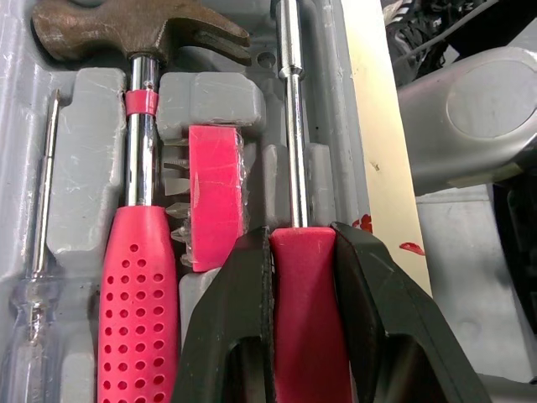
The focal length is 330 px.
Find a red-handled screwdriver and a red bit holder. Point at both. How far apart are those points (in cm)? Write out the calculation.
Red-handled screwdriver: pixel (289, 127), depth ≈ 10.6 cm
Red bit holder: pixel (215, 197), depth ≈ 9.8 cm
Gap in the image plane ≈ 3.2 cm
Depth gap = 10.6 - 9.8 = 0.8 cm
Total distance = √(gap in the image plane² + depth gap²) = √(3.2² + 0.8²) = 3.3 cm
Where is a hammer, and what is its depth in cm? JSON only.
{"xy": [138, 192], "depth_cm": 9.9}
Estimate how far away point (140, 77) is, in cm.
10.7
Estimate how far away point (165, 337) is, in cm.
9.1
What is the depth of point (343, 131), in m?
0.108
